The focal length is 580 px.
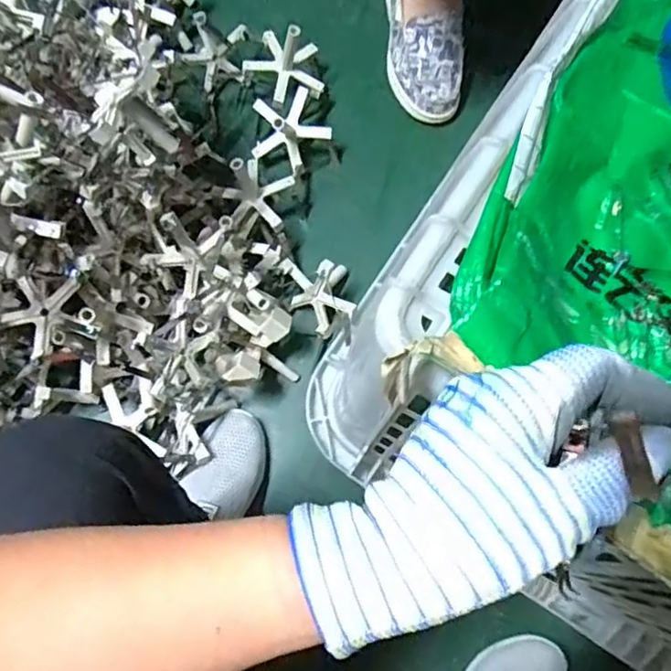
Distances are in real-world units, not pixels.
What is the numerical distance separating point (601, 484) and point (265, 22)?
0.851 metres

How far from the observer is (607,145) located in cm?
36.5

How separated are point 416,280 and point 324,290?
0.360 metres

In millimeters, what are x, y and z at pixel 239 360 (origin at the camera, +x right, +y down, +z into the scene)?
(-107, 28, 655)

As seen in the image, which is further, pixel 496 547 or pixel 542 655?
pixel 542 655

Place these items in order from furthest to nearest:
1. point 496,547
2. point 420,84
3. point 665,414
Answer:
point 420,84
point 665,414
point 496,547

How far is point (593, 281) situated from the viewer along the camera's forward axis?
1.130 ft

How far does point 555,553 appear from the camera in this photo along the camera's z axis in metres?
0.202

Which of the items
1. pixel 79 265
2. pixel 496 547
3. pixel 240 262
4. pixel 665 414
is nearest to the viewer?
pixel 496 547

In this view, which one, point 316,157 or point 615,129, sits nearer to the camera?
point 615,129

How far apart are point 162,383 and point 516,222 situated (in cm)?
44.4

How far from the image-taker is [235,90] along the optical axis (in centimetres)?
82.2

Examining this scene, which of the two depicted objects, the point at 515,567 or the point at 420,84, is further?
the point at 420,84

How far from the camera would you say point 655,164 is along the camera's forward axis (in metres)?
0.367

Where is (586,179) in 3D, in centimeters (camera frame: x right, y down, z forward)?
(15.3, -9.5, 35.7)

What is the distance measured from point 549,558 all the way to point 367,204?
0.652 meters

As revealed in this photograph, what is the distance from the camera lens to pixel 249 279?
669 mm

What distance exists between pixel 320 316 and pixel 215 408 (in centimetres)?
17.2

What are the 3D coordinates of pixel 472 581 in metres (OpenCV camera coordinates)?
(0.047, 0.085, 0.202)

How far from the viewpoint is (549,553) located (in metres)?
0.201

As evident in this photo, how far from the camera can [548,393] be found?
20.8 cm

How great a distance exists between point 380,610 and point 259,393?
54.2 centimetres

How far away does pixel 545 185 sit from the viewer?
0.341m
